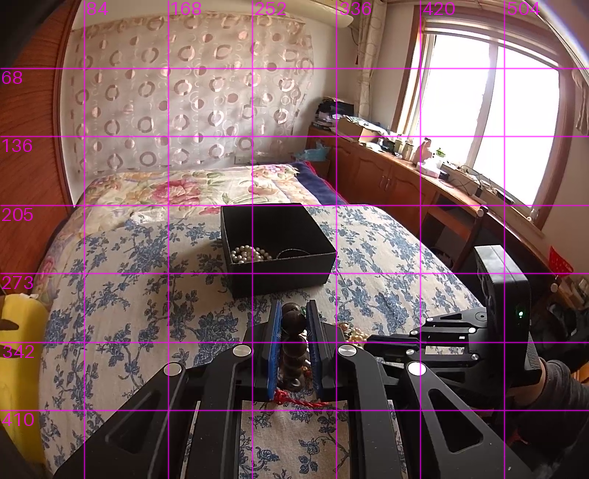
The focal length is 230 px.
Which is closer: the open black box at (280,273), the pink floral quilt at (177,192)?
the open black box

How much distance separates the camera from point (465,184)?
122.4 centimetres

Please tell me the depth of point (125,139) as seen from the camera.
136.9 centimetres

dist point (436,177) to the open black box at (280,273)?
151.4 centimetres

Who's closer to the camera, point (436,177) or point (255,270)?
point (255,270)

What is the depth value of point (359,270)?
34.4 centimetres

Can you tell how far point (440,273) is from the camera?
37.6 centimetres

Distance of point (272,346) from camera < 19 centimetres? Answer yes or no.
yes

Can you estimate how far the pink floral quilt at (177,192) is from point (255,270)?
102.5 centimetres

